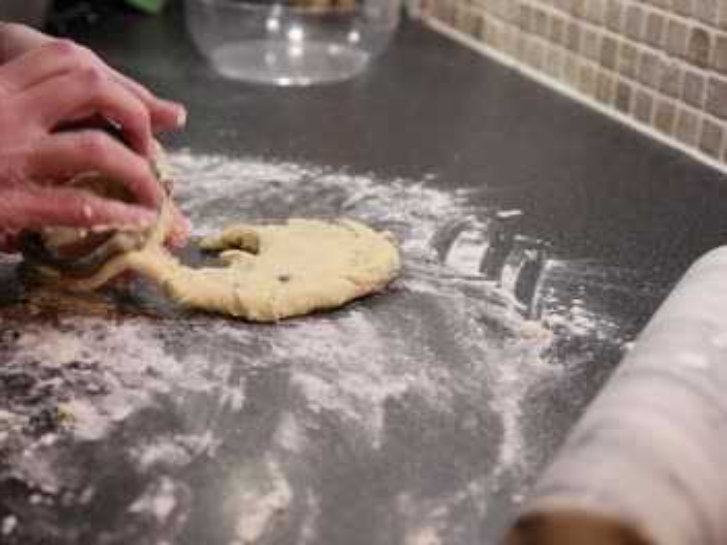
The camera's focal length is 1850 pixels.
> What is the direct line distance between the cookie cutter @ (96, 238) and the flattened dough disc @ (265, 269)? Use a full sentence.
A string stretched from the cookie cutter @ (96, 238) to the flattened dough disc @ (265, 269) would measure 3.6 in.
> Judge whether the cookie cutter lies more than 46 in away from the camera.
no
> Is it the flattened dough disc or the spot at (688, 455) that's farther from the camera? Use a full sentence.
Of the flattened dough disc and the spot at (688, 455), the more remote from the camera is the flattened dough disc.
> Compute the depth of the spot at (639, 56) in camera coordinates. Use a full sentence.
The range from the camera to the spot at (639, 56) is 46.0 in.
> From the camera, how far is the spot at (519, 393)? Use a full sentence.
The distance from the camera to the spot at (519, 393) is 32.8 in.
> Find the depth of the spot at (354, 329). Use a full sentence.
The spot at (354, 329) lies at roughly 35.0 in from the camera.
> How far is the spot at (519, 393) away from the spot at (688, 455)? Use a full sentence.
The distance separating the spot at (519, 393) and the spot at (688, 455) is roughly 5.9 in.
